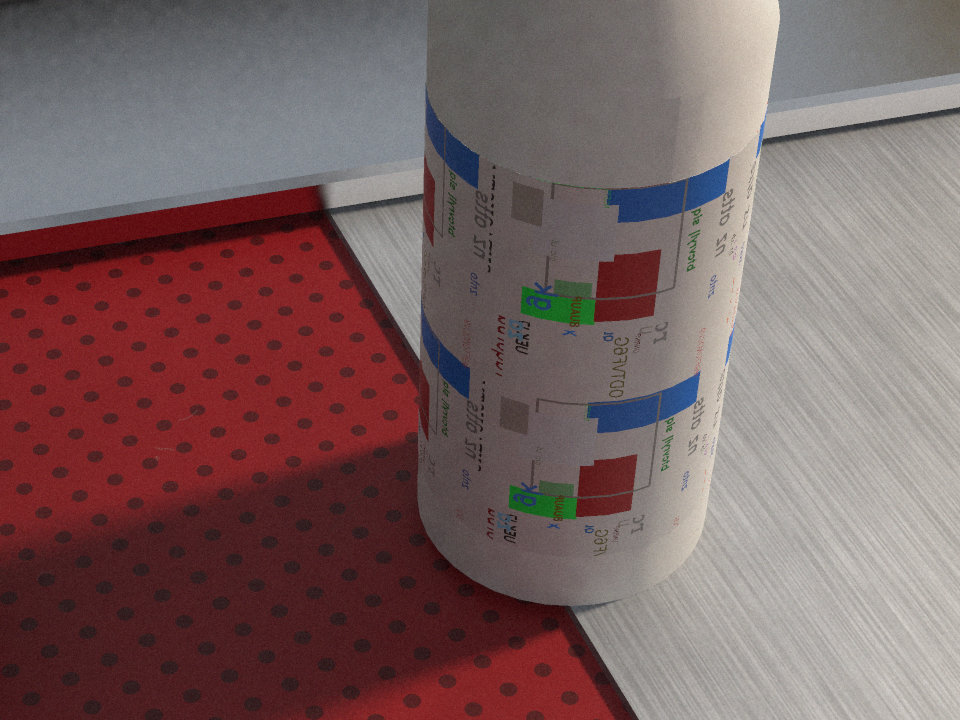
**Which one is closer up, pixel (543,469) or pixel (331,55)?
A: pixel (331,55) B: pixel (543,469)**
B: pixel (543,469)

**Which is the closer of the two, pixel (940,107) or pixel (559,338)?
A: pixel (559,338) B: pixel (940,107)**
A: pixel (559,338)

**What's the distance from my viewpoint to pixel (473,289)?
A: 0.407 m B: 0.758 m**
A: 0.407 m

**Give the depth of pixel (515,303) relative to the camera.
A: 0.402 m B: 0.134 m C: 0.232 m**
A: 0.402 m

**Pixel (587,617) closer than 0.3 m to the lens?
A: No B: Yes**
A: No

